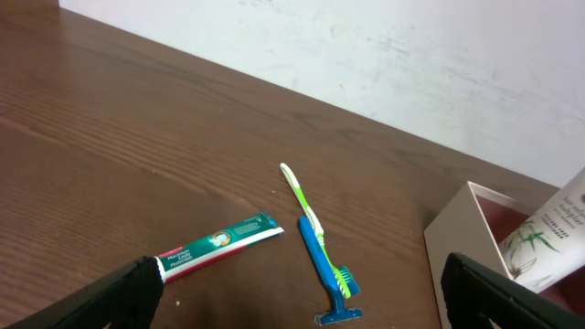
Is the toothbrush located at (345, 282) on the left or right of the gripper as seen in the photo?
right
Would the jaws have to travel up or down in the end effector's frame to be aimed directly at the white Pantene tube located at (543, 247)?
down
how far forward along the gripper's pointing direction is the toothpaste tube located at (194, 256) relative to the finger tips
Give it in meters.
0.111 m
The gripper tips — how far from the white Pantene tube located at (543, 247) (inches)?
10.8 in
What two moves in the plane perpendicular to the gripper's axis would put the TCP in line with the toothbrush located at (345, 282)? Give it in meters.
right 0.047 m, then down 0.145 m
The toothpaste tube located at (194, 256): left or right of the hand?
left
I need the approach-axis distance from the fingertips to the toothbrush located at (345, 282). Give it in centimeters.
12.6 cm
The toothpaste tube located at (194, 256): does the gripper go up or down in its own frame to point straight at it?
down
